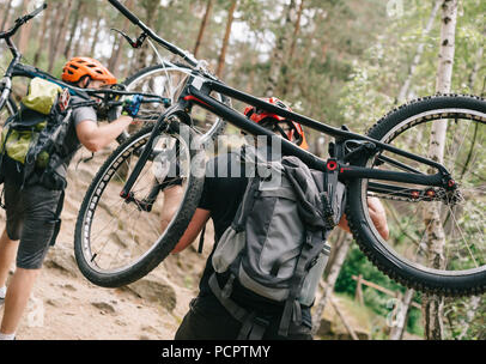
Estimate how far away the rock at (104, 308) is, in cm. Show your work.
Edge pixels: (92, 302), (115, 312)
Physical size ≈ 30.8 cm
Apparent size = √((115 - 92)² + (312 - 302)²) = 25 px
Focal length ≈ 400 px
Distance = focal length · physical size / apparent size = 400 · 30.8 / 25 = 492.8 cm
